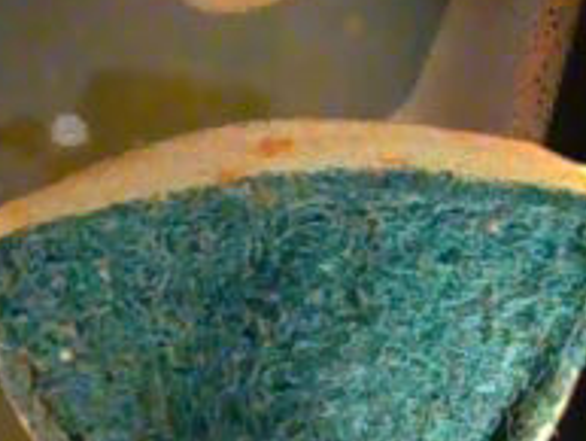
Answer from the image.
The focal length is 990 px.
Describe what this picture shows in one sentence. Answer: A blurry close-up shows what looks like a scouring sponge with a rough blue-green face and a pale yellow-orange edge, in front of a dull grey-brown background.
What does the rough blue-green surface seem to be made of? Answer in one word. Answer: Fibers
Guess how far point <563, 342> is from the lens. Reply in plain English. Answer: The depth is 3 inches.
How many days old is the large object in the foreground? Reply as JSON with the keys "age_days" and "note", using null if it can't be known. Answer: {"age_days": null, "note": "The photo does not show how old the object is."}
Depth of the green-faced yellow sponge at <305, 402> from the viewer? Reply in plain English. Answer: The depth is 3 inches.
